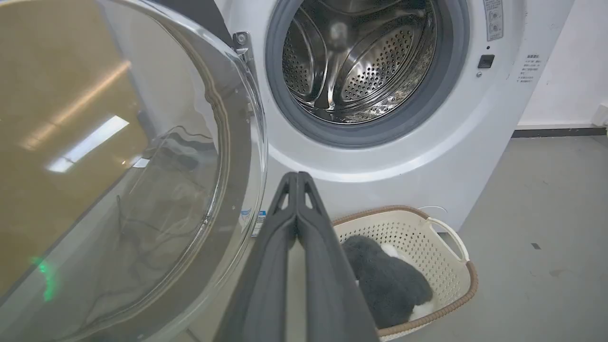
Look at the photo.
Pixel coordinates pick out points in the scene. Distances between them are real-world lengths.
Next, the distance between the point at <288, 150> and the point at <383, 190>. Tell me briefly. Roughly 23.9 centimeters in a straight line.
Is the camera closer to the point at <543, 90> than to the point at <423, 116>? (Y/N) N
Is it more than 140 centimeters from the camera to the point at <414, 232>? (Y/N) N
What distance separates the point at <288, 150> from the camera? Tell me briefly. 50.3 centimeters.
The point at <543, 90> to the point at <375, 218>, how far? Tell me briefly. I'd say 94.3 centimeters.
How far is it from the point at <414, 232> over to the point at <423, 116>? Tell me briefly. It's about 28.5 centimeters.
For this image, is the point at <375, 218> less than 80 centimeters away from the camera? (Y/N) Y
